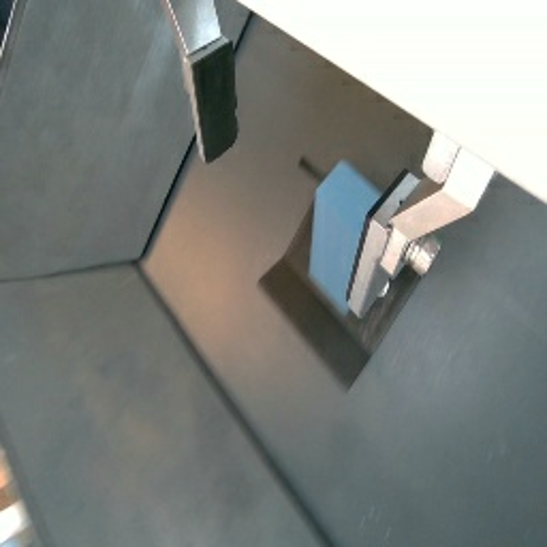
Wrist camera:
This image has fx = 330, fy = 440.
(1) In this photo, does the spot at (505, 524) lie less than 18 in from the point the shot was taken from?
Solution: yes
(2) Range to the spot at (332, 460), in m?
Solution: 0.347
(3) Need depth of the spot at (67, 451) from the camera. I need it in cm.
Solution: 36.1
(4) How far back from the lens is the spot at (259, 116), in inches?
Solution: 15.2
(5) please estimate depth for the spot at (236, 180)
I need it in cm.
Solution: 40.0
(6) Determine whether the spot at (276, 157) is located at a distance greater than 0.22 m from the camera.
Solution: yes
